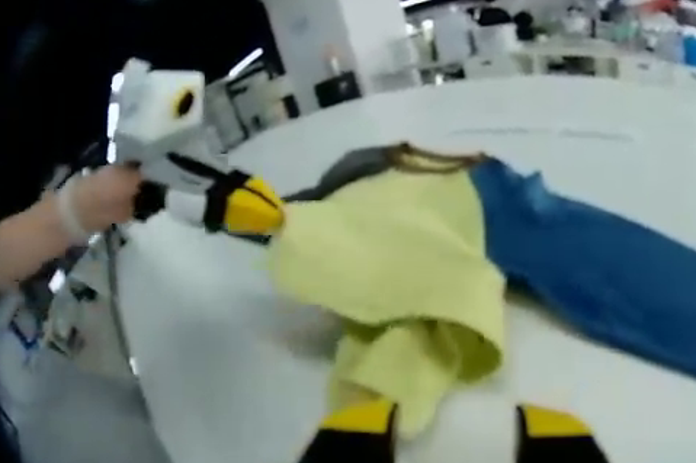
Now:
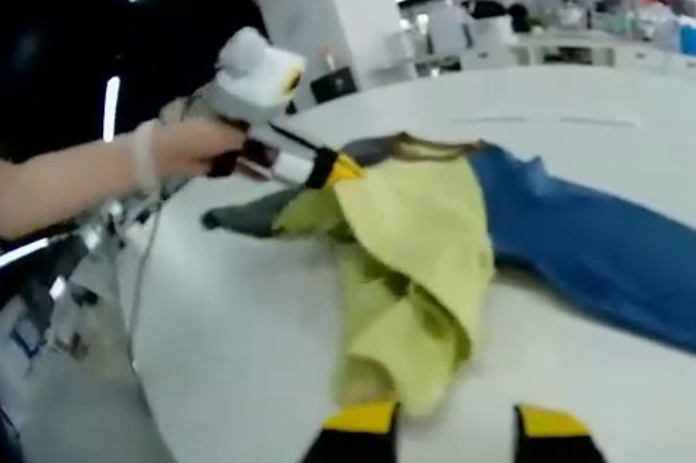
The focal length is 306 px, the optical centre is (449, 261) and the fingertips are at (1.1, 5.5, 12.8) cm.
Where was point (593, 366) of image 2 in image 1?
[589, 386]
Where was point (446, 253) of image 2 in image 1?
[446, 269]
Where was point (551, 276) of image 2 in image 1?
[548, 295]
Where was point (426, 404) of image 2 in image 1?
[422, 421]
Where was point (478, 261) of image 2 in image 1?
[479, 278]
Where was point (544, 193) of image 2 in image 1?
[543, 210]
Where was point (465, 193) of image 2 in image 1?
[465, 208]
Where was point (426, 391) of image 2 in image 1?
[422, 406]
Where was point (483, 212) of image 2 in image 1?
[482, 229]
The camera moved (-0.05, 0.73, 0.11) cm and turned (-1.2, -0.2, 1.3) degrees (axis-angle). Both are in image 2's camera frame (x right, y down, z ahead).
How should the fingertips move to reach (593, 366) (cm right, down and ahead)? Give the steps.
Match in image 1: (589, 386)
Lens distortion: too large to triangulate
Estimated depth ≈ 14.4 cm
Right of the camera ≈ 7.7 cm
Down from the camera ≈ 5.6 cm
From the fingertips = (right, down, depth) - fingertips = (7.7, 5.6, 14.4) - (1.1, 5.5, 12.8) = (6.6, 0.1, 1.6) cm
Between the fingers? no
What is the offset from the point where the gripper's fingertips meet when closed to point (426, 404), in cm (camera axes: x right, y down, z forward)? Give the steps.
Match in image 1: (422, 421)
Lens distortion: too large to triangulate
Estimated depth ≈ 13.5 cm
Right of the camera ≈ -1.1 cm
Down from the camera ≈ 6.8 cm
From the fingertips = (right, down, depth) - fingertips = (-1.1, 6.8, 13.5) - (1.1, 5.5, 12.8) = (-2.2, 1.3, 0.7) cm
Between the fingers? maybe
